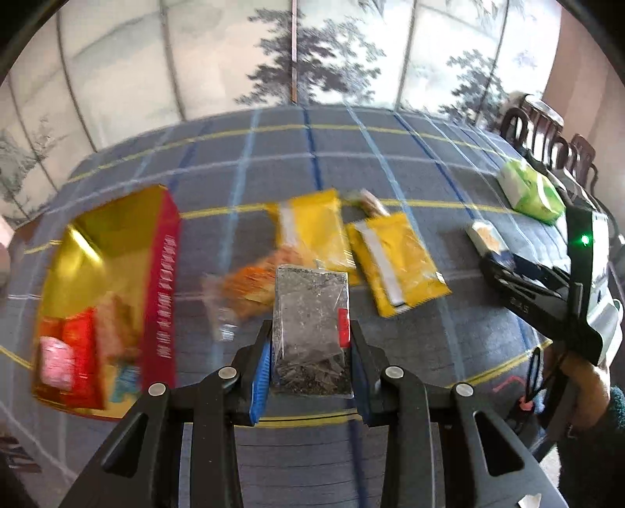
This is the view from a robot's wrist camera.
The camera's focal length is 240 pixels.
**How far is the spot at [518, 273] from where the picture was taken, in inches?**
7.9

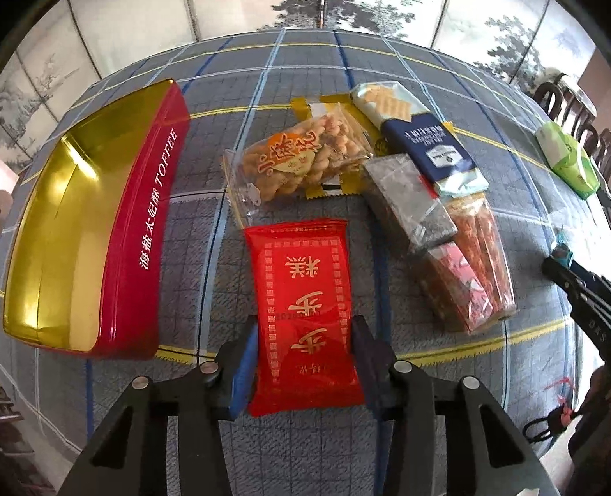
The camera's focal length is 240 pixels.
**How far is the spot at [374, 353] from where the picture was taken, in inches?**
3.2

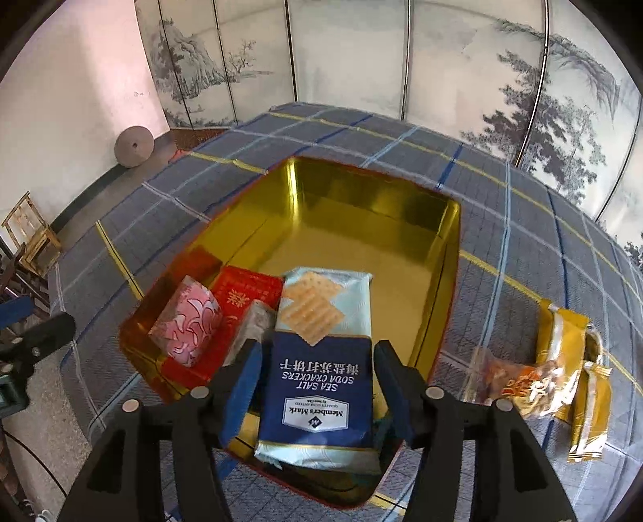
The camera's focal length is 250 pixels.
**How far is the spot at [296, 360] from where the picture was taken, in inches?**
4.6

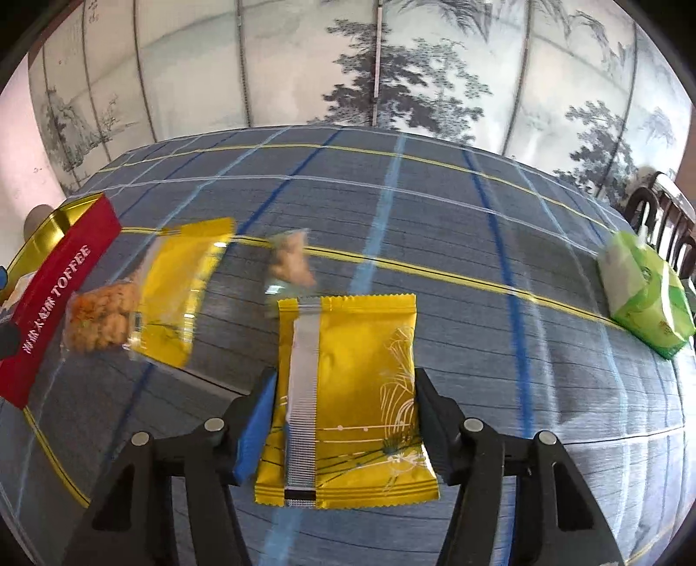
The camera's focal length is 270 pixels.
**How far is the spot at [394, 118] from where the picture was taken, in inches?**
28.4

